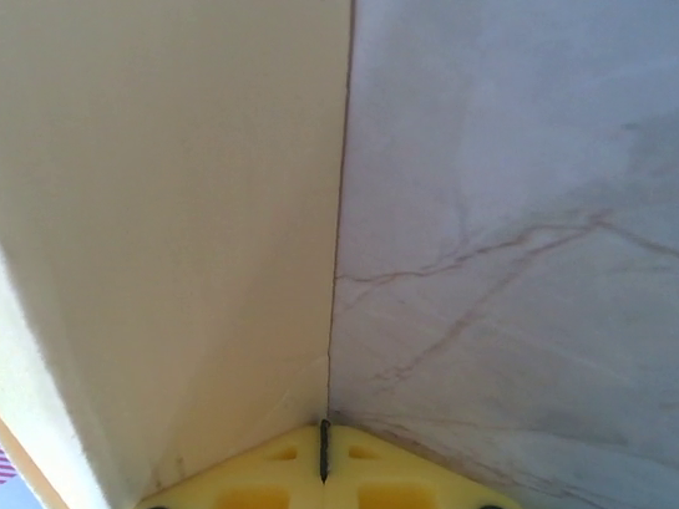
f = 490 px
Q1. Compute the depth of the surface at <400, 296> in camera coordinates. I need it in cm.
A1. Roughly 6.7 centimetres

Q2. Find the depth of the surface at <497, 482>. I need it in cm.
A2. Roughly 7.0 centimetres

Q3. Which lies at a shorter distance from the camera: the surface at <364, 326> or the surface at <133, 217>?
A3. The surface at <133, 217>

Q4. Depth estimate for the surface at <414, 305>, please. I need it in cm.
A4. Roughly 6.6 centimetres

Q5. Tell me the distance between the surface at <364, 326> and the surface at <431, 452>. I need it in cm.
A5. Roughly 2.3 centimetres

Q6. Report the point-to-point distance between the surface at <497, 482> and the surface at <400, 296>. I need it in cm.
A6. Roughly 3.0 centimetres

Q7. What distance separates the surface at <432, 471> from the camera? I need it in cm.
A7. Roughly 7.1 centimetres

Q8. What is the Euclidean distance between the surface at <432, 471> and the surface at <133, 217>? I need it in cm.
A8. Roughly 5.4 centimetres

